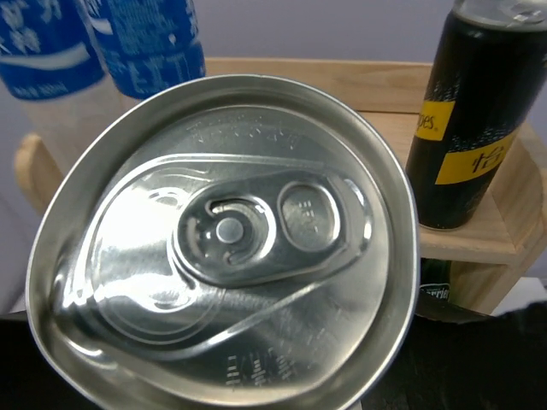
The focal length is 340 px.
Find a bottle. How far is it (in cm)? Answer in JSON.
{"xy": [149, 42], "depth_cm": 19.2}
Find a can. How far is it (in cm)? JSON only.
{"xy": [487, 79], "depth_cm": 16.8}
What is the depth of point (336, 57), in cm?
43.6
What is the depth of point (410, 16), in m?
0.393
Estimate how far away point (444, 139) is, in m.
0.200
